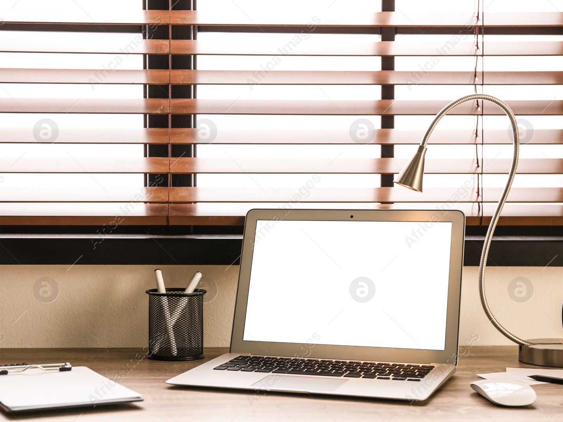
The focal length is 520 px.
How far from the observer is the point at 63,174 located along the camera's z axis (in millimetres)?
1325

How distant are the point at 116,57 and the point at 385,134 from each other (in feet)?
2.27

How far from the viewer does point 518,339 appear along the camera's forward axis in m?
1.09

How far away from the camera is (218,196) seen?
1.28 m

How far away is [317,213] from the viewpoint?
3.71ft

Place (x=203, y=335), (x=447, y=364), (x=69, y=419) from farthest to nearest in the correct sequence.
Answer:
1. (x=203, y=335)
2. (x=447, y=364)
3. (x=69, y=419)

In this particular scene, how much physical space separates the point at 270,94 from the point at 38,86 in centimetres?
58

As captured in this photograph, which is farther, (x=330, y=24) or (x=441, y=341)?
(x=330, y=24)

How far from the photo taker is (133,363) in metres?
1.07

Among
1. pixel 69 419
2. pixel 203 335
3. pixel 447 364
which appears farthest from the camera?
pixel 203 335

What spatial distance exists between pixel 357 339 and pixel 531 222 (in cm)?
56

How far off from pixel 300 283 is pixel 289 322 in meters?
0.08

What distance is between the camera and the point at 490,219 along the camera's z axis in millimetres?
1273

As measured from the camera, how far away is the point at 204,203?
1.30 meters

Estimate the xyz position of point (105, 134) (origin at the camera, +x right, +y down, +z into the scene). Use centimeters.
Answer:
(-43, -18, 126)

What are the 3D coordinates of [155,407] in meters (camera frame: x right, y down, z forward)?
(-0.19, 0.29, 0.78)

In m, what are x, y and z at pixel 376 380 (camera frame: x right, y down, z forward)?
(0.16, 0.28, 0.86)

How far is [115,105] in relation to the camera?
1.27 metres

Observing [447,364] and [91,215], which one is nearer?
[447,364]

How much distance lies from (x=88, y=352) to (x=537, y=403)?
0.91 meters

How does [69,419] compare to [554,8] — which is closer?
[69,419]

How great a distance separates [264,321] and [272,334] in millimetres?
32

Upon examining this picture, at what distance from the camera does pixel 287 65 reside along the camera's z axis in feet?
4.28
